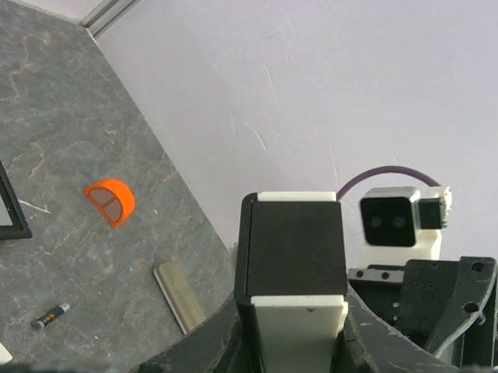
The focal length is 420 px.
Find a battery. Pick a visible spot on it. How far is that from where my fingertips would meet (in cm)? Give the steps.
Where the fingertips would meet: at (294, 286), depth: about 14.9 cm
Battery: at (61, 309), depth: about 42.6 cm
Ahead = object depth - fingertip depth = 42.6 - 14.9 = 27.7 cm
Right of the fingertips: about -24.2 cm
Down from the fingertips: about 5.9 cm
Total distance = sqrt(ahead^2 + right^2 + down^2) = sqrt(27.7^2 + (-24.2)^2 + 5.9^2) = 37.3 cm
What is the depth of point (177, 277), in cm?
61.3
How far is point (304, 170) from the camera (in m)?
0.810
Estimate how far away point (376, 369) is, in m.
0.072
